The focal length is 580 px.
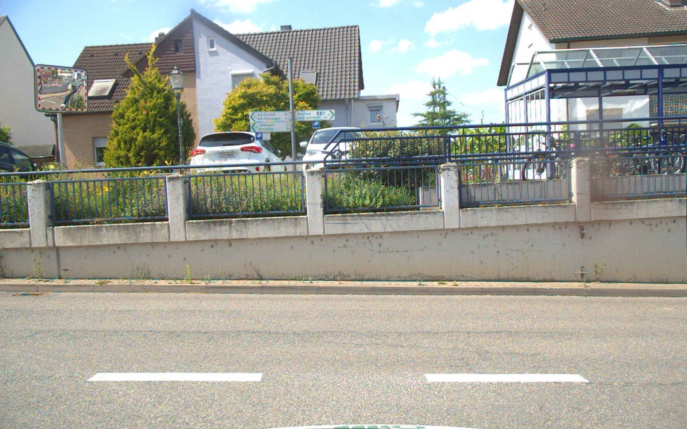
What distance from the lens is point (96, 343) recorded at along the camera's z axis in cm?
653

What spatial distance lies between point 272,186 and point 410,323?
203 inches

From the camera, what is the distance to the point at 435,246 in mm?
10958

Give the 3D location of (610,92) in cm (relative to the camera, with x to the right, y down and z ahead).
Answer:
(734, -317, 1624)

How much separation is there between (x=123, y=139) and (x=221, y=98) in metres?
6.52

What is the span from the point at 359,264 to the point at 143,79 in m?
20.2

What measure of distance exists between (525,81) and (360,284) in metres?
7.68

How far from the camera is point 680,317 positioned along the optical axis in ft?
28.2

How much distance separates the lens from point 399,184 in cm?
1191

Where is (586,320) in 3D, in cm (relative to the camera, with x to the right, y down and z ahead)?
(341, 149, 829)

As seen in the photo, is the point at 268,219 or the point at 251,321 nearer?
the point at 251,321

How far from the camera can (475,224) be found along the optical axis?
429 inches

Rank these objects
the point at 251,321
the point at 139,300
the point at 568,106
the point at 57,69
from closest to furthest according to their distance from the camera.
the point at 251,321, the point at 139,300, the point at 57,69, the point at 568,106

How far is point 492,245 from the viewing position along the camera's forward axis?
1107cm

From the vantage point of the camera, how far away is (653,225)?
11.3 m

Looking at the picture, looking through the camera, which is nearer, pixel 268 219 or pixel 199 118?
pixel 268 219

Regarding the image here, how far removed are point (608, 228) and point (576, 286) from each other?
1.42 meters

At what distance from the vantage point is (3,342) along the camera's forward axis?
645 centimetres

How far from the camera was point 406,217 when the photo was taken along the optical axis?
427 inches

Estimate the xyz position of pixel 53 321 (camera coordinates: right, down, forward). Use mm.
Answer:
(-3926, 1401, 7659)

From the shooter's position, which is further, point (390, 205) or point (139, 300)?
point (390, 205)

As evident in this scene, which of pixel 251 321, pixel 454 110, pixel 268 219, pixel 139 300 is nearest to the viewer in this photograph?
pixel 251 321

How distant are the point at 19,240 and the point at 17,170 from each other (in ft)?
9.24
